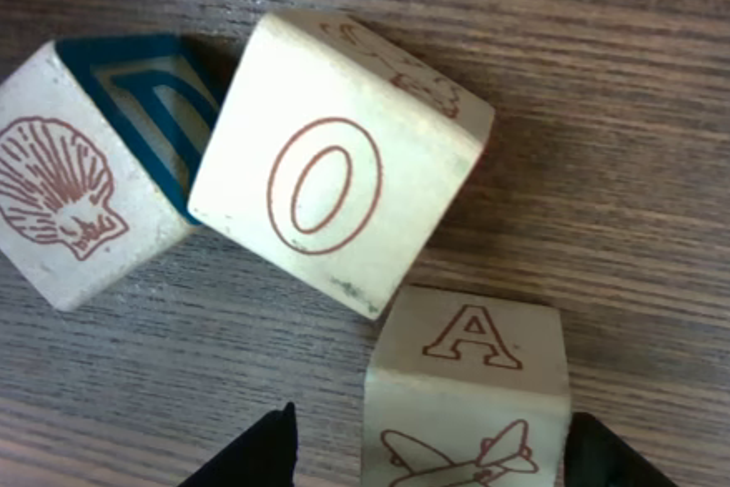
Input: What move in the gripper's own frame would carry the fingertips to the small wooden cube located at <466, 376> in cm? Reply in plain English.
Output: Seen from the gripper's frame, the fingertips reach the small wooden cube located at <466, 376> by moving 0.6 centimeters to the right, 1.9 centimeters up and 0.7 centimeters back.
